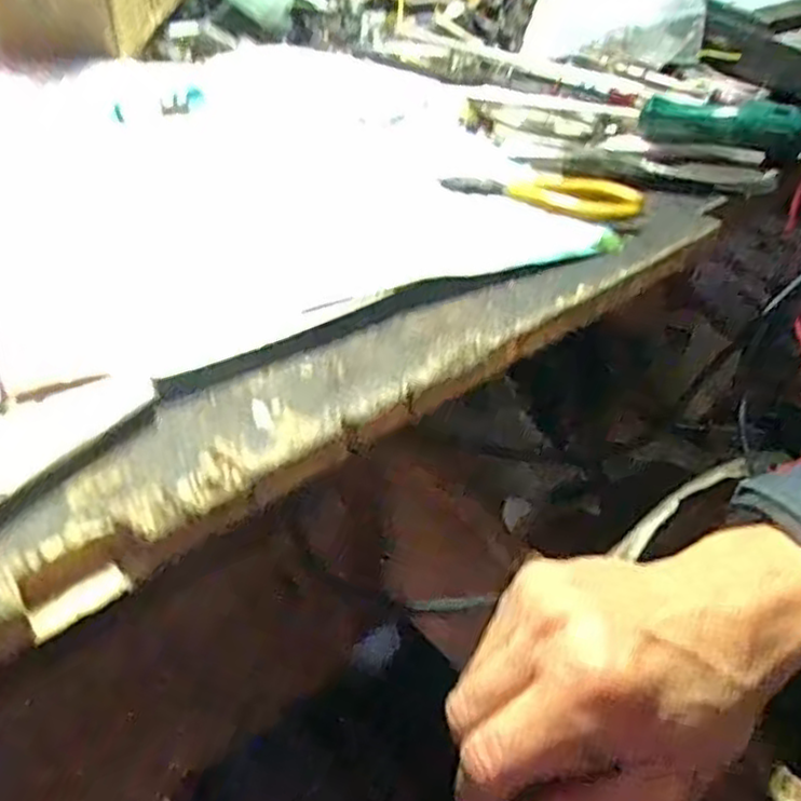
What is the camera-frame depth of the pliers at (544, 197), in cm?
43.4
